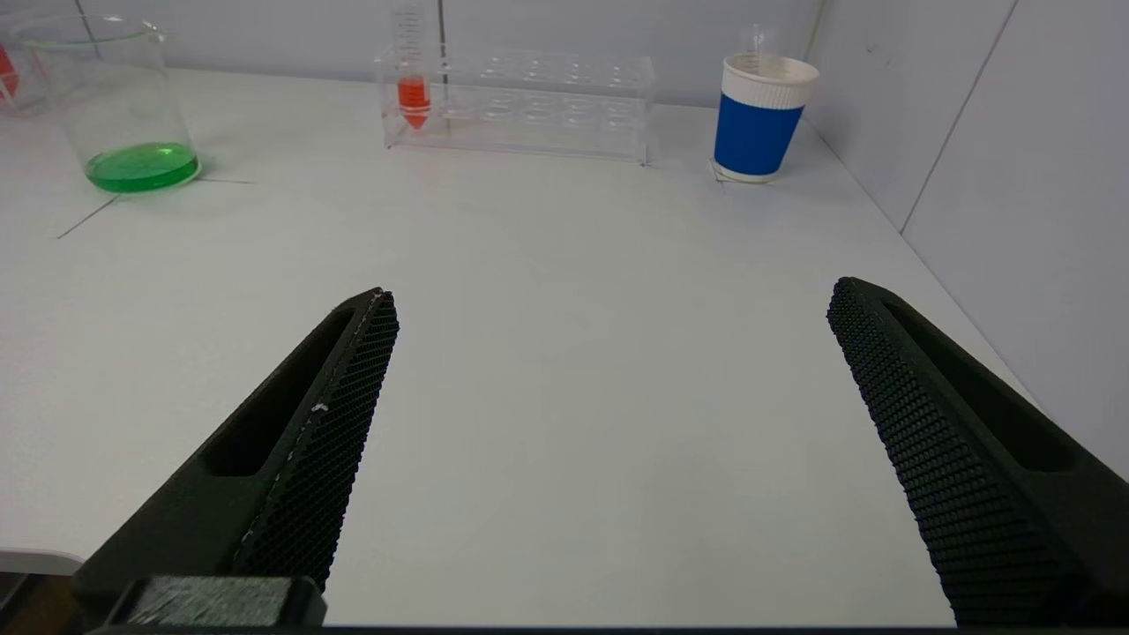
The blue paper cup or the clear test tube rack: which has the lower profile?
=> the clear test tube rack
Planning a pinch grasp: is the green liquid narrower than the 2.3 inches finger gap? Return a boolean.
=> true
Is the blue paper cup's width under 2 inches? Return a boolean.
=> false
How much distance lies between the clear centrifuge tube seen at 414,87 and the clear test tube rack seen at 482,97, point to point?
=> approximately 5.9 inches
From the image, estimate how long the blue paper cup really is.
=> approximately 4.2 inches
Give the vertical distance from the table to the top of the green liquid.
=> approximately 1.2 inches
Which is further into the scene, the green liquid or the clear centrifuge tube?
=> the clear centrifuge tube
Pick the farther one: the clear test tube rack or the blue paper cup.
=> the clear test tube rack
